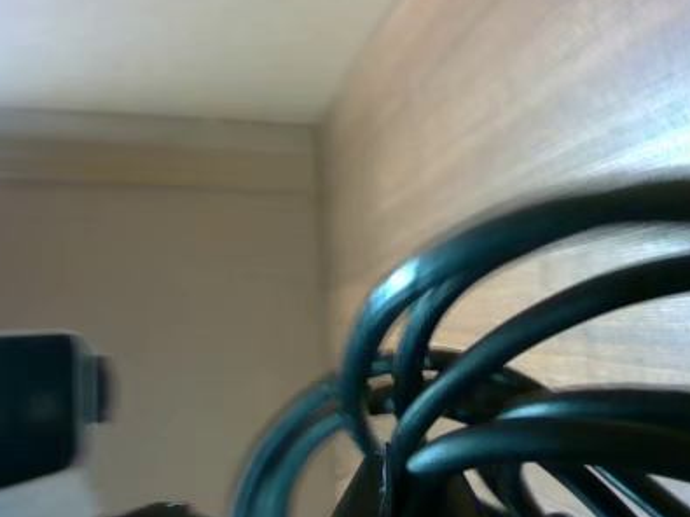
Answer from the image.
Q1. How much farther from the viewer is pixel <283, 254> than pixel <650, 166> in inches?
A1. 26.4 inches

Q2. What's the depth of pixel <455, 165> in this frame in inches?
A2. 18.4 inches

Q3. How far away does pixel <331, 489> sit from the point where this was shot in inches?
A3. 36.2 inches

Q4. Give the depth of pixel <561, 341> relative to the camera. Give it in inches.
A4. 13.2 inches

